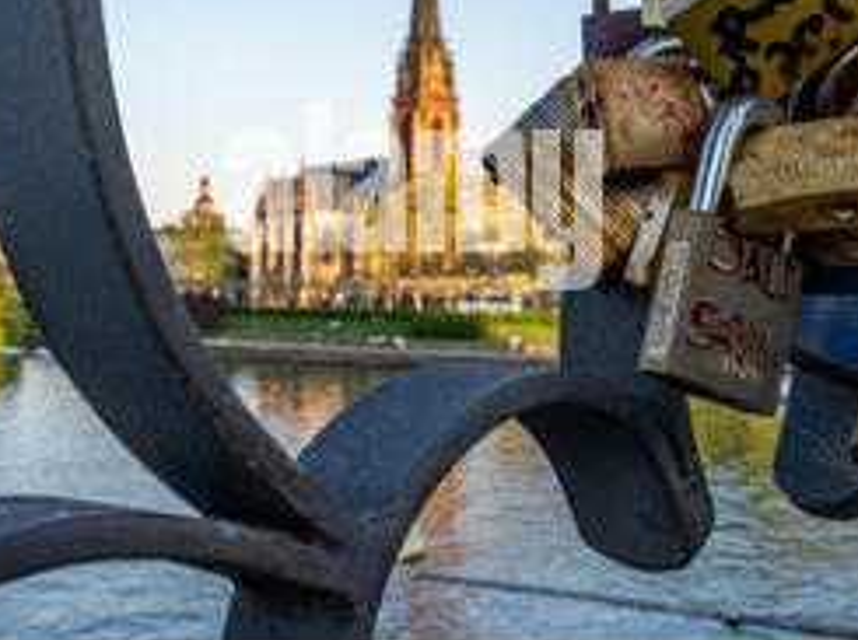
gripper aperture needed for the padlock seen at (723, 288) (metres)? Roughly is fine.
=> approximately 0.04 meters
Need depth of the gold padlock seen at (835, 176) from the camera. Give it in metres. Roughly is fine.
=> approximately 0.46 meters
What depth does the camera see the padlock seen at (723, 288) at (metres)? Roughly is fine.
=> approximately 0.46 meters
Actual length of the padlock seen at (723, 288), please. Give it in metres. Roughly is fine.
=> approximately 0.07 meters
